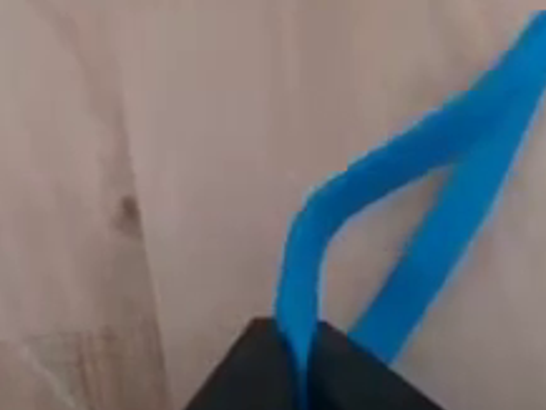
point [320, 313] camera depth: 10.7 cm
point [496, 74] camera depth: 11.1 cm
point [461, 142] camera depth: 11.0 cm
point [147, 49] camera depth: 11.2 cm
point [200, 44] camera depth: 11.2 cm
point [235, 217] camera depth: 10.8 cm
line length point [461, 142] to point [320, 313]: 2.9 cm
